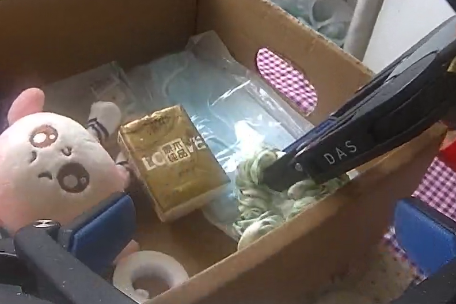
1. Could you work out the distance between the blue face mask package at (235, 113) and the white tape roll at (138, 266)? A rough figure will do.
157 millimeters
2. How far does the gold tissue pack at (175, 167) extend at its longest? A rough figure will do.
73 millimeters
